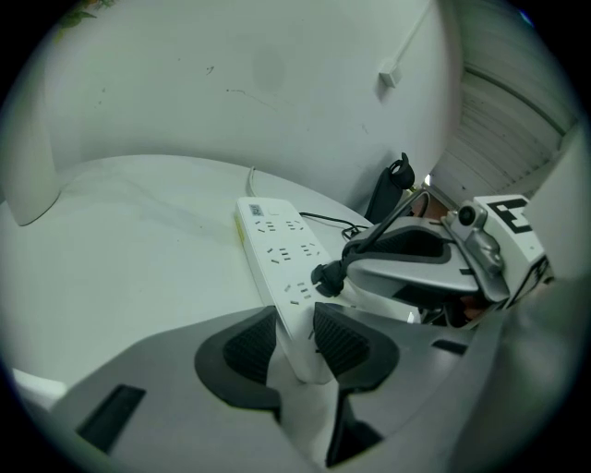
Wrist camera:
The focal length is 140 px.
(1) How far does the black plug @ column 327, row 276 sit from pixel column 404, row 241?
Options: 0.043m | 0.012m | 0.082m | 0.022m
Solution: 0.082m
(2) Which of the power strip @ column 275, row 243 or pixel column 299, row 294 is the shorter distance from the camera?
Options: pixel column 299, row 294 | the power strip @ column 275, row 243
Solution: pixel column 299, row 294
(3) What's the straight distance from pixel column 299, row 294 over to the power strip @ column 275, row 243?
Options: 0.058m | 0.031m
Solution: 0.058m
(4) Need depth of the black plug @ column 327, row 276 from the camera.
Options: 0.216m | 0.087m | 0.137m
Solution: 0.137m
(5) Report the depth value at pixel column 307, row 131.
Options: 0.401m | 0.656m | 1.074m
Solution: 0.401m
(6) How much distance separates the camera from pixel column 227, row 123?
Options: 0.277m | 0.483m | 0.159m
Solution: 0.277m
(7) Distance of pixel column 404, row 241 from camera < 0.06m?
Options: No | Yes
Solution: No
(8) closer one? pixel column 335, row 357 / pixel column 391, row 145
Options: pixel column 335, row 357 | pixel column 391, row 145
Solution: pixel column 335, row 357
